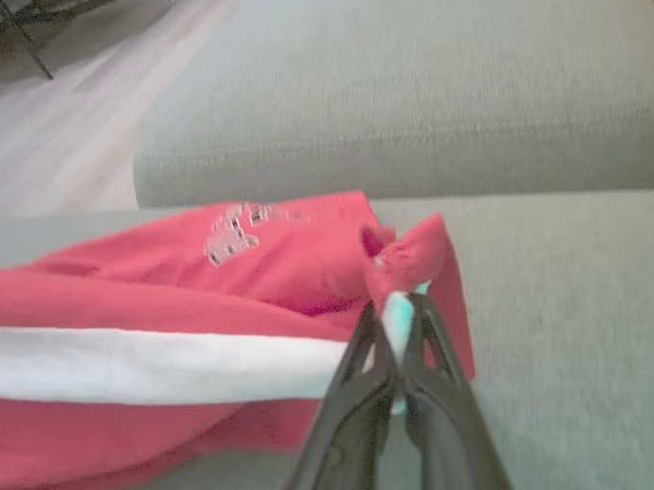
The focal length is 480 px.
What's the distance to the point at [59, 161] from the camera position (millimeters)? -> That's 1381 millimeters.
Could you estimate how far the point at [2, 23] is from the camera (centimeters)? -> Close to 260.0 centimeters.
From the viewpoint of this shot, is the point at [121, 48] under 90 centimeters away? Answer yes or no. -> No
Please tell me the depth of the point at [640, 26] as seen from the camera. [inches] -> Approximately 16.0 inches.
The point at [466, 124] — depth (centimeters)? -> Somewhere near 38.6 centimeters.
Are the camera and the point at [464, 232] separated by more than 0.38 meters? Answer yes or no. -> No
